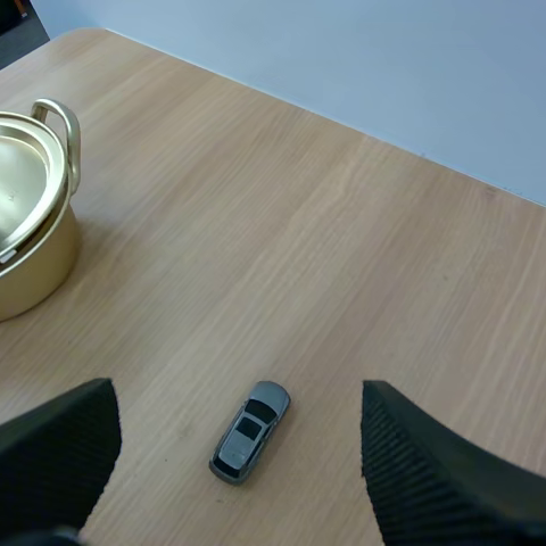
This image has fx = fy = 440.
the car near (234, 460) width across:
1.0 inches
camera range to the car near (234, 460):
10.4 inches
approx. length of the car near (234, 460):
2.6 inches
